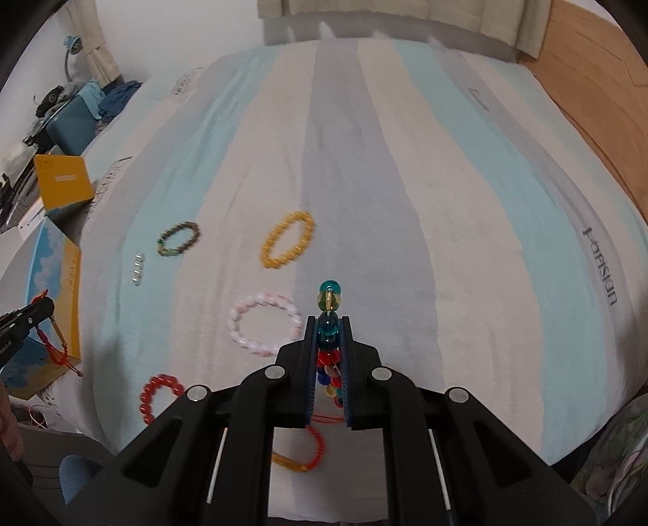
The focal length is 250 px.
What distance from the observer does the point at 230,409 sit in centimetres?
6.3

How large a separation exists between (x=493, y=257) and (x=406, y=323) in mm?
147

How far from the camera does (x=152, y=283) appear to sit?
262mm

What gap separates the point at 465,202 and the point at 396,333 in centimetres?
21.1

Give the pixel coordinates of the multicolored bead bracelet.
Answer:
(329,344)

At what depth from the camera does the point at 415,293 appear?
24.7 centimetres

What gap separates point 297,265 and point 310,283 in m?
0.026

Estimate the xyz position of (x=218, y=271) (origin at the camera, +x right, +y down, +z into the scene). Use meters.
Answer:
(-0.129, 0.009, 0.268)

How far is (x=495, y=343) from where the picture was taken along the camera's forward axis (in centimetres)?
21.4

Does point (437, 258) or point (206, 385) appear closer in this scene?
point (206, 385)

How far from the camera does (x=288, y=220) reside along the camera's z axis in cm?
29.1

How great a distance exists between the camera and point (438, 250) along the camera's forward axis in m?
0.270

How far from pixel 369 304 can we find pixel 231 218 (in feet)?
0.669

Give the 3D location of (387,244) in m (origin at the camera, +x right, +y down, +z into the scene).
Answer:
(0.064, -0.021, 0.276)

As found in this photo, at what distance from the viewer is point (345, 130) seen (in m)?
0.404

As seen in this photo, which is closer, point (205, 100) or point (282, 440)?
point (282, 440)

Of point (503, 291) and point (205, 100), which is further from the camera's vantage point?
point (205, 100)

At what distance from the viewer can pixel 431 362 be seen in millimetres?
214
